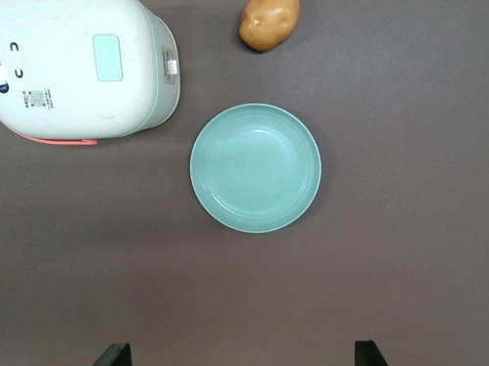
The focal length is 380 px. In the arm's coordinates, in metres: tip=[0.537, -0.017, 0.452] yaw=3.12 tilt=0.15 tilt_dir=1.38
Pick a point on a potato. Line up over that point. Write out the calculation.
Potato: at (269, 15)
Where the gripper would land: (272, 164)
Error right in the image: about 0.003 m
Error up in the image: about 0.203 m
Image right, in the arm's axes = (cos(yaw), sin(yaw)) = (cos(3.12), sin(3.12)) = (-1.000, 0.022)
Image up, in the arm's axes = (-sin(yaw), cos(yaw)) = (-0.022, -1.000)
Move = error right * image right + error up * image up = 0.003 * (-1.000, 0.022) + 0.203 * (-0.022, -1.000) = (-0.007, -0.203) m
Target = tip + move = (0.537, -0.017) + (-0.007, -0.203) = (0.530, -0.220) m
Distance to move = sqrt((-0.007)^2 + (-0.203)^2) = 0.203 m
Lined up already (within 0.02 m)? 0.203 >= 0.02, so no
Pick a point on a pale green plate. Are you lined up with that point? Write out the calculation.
Pale green plate: at (257, 167)
Where the gripper would land: (272, 164)
Error right in the image: about -0.024 m
Error up in the image: about -0.005 m
Image right, in the arm's axes = (cos(yaw), sin(yaw)) = (cos(3.12), sin(3.12)) = (-1.000, 0.022)
Image up, in the arm's axes = (-sin(yaw), cos(yaw)) = (-0.022, -1.000)
Move = error right * image right + error up * image up = -0.024 * (-1.000, 0.022) + (-0.005) * (-0.022, -1.000) = (0.024, 0.004) m
Target = tip + move = (0.537, -0.017) + (0.024, 0.004) = (0.561, -0.013) m
Distance to move = sqrt(0.024^2 + 0.004^2) = 0.024 m
Lined up (within 0.02 m)? 0.024 >= 0.02, so no
